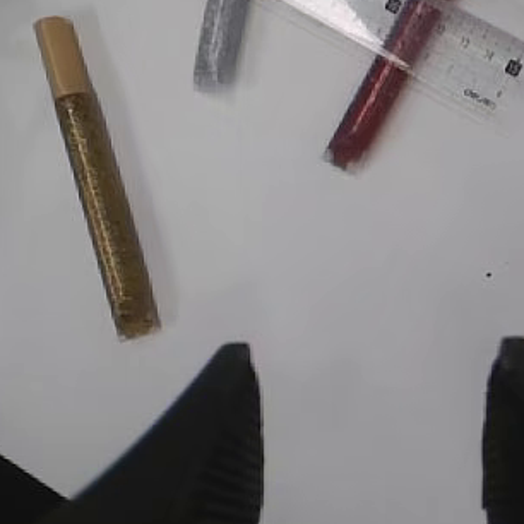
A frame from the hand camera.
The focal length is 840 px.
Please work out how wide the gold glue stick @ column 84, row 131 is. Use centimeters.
Maybe 1.7 centimeters.
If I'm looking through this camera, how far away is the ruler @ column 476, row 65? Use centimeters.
Its depth is about 30.4 centimeters.
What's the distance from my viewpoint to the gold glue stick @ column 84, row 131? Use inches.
Estimated at 12.9 inches.
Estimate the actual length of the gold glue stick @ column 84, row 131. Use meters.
Around 0.129 meters long.
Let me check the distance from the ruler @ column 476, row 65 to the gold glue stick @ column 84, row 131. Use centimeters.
I'd say 15.3 centimeters.
